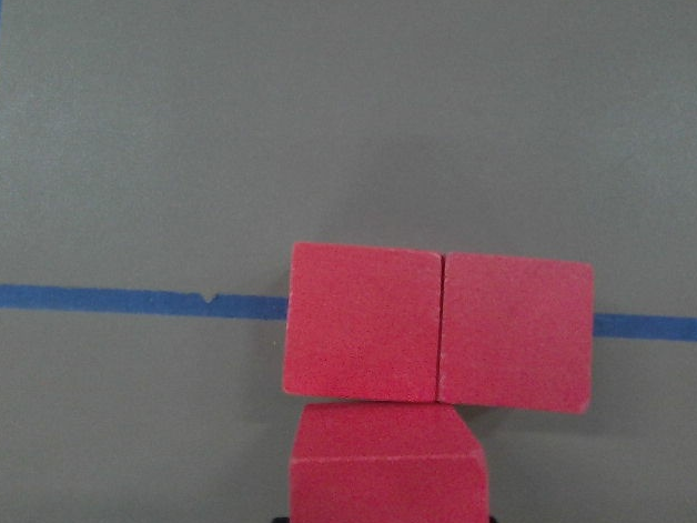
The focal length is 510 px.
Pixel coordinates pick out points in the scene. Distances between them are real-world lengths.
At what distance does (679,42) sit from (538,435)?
0.613 ft

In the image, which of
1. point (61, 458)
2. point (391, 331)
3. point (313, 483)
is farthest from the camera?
point (61, 458)

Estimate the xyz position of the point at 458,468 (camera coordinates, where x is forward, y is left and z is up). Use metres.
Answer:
(0.131, -0.028, -0.053)

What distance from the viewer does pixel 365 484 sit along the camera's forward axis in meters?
0.131

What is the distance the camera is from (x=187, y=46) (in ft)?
0.742

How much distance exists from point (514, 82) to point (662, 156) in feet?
0.240

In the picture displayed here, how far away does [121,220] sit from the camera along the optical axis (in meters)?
0.220

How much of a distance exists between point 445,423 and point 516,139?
0.134m

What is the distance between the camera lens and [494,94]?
0.228 m

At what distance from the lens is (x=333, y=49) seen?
228mm

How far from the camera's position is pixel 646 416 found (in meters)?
0.219

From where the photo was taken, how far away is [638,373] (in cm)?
22.0

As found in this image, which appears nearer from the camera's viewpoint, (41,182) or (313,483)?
(313,483)

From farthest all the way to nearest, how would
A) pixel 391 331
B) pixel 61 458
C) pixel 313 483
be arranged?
pixel 61 458 → pixel 391 331 → pixel 313 483

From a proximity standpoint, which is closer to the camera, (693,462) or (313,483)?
(313,483)

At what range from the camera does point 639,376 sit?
220mm

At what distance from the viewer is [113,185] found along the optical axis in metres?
0.221

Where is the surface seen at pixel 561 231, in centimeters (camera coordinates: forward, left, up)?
(22.5, -9.3, 1.3)

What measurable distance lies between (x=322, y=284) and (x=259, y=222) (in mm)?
64

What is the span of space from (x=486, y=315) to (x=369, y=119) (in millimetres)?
104

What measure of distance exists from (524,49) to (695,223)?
0.108 metres

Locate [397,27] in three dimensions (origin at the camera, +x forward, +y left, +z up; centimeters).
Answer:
(22.9, -2.2, 10.4)

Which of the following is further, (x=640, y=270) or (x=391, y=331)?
(x=640, y=270)
